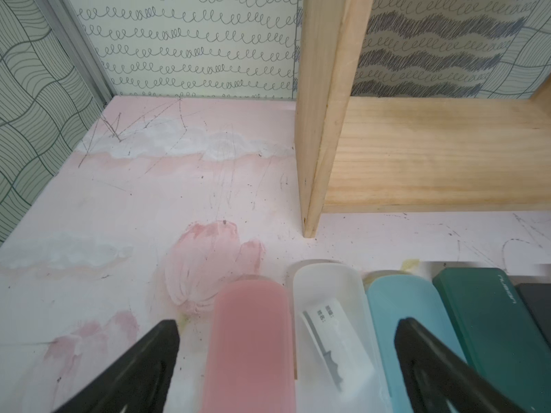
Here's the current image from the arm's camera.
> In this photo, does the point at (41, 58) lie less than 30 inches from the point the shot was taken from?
Yes
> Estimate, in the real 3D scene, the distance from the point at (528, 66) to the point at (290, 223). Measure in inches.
23.5 inches
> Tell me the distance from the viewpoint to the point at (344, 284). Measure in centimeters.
24.1 centimeters
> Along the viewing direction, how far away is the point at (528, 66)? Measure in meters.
0.445 meters
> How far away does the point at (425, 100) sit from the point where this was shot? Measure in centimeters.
35.1 centimeters
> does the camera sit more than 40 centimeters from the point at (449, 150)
No
